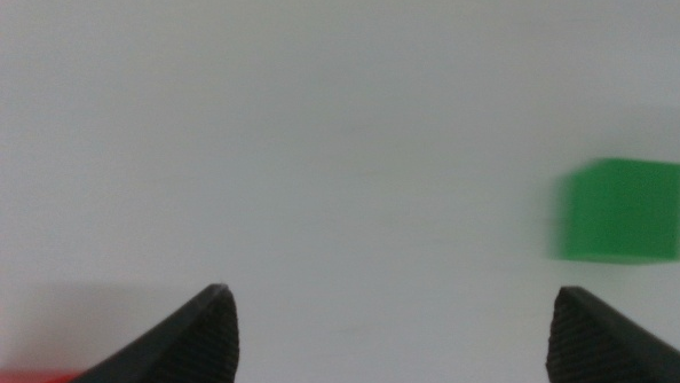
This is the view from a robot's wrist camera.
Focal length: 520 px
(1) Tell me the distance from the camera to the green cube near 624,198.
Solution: Approximately 268 mm.
